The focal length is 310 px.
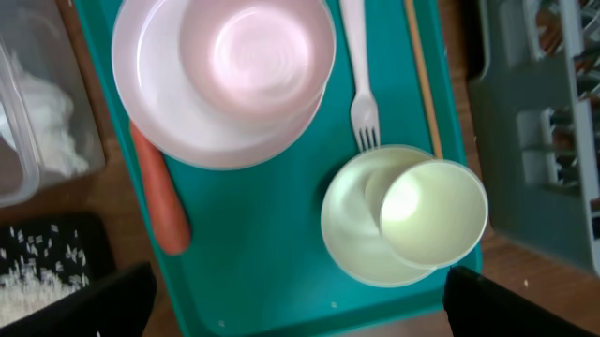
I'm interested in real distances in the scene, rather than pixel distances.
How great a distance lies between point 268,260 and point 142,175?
0.143 m

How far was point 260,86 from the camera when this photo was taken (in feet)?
0.904

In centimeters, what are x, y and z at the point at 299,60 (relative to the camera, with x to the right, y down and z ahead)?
(-0.1, -9.7, 27.1)

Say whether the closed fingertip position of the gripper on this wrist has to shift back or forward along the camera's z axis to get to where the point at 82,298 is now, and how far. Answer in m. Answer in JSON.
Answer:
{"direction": "back", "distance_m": 0.028}

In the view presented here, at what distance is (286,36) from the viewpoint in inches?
10.54

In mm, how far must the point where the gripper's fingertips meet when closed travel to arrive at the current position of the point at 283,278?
225

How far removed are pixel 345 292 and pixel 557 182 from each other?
8.07 inches

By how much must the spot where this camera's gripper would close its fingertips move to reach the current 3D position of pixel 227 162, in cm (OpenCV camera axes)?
(-6.5, -4.0, 17.9)

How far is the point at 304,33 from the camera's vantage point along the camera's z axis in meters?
0.260

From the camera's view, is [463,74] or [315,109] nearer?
[315,109]

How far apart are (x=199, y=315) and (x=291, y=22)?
29.6 centimetres

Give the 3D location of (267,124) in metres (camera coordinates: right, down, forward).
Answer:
(-0.030, -0.041, 0.278)

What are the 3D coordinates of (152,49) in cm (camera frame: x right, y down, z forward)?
(-13.3, -10.8, 27.0)

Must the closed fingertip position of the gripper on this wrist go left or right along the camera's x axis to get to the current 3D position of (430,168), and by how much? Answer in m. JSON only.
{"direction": "right", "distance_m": 0.103}

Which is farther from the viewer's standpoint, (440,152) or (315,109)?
(440,152)

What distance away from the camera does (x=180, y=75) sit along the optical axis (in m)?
0.275

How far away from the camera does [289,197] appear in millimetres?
296

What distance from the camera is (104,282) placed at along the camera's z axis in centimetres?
7.5

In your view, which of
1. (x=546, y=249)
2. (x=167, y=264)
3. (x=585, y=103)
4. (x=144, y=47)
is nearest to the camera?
(x=585, y=103)

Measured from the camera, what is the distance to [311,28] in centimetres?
25.1

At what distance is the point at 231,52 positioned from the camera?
27.0cm

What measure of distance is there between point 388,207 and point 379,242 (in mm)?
35

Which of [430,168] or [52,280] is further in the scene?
[52,280]

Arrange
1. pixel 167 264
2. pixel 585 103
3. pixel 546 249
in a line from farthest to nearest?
1. pixel 167 264
2. pixel 546 249
3. pixel 585 103

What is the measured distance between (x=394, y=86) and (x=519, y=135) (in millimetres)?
110

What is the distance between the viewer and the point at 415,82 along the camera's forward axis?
28.3cm

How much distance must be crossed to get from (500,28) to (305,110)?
166 mm
